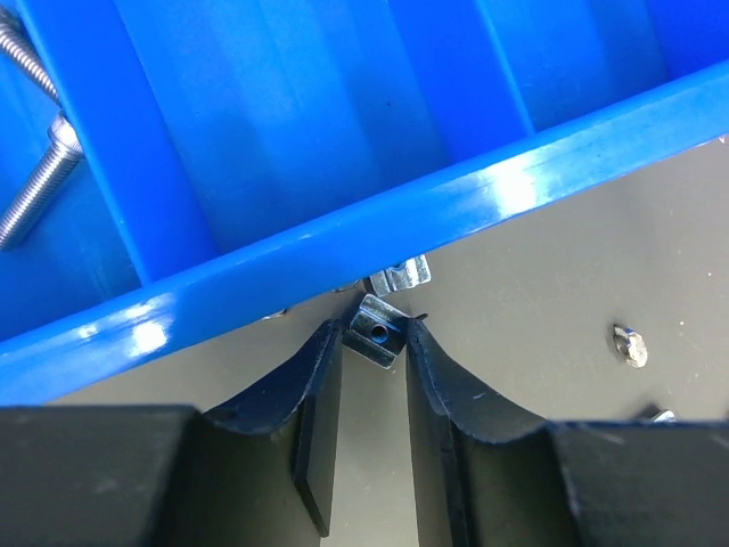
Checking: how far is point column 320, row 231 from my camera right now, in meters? Depth: 0.068 m.
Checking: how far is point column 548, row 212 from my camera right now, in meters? Depth: 0.154 m.
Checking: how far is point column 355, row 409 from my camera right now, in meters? Depth: 0.154 m.
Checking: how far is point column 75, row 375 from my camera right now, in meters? Depth: 0.069 m.
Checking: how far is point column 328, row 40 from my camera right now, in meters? Depth: 0.139 m.
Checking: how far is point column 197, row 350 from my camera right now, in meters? Depth: 0.148 m.
